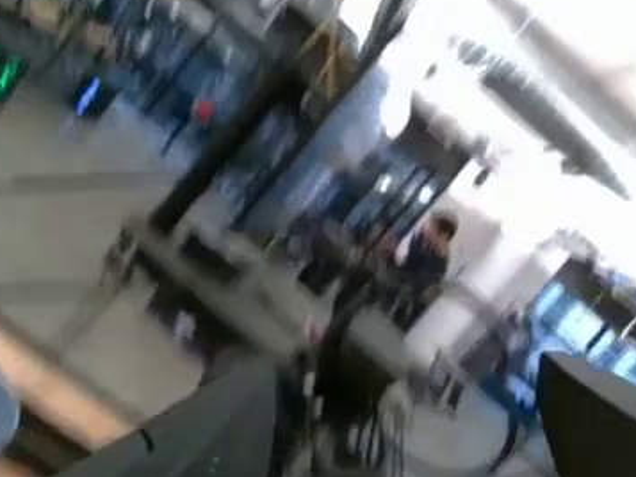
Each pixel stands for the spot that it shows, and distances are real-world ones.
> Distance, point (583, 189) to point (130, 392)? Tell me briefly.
Looks like 323 cm.
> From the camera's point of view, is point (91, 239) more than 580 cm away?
Nope.
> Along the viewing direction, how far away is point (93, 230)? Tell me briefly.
Around 366 cm.
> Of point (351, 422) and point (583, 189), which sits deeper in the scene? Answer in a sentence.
Point (583, 189) sits farther back.
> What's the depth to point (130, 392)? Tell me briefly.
Looks like 245 cm.
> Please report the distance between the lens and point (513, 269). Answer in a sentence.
That's 414 cm.
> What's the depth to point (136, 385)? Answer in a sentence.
That's 253 cm.
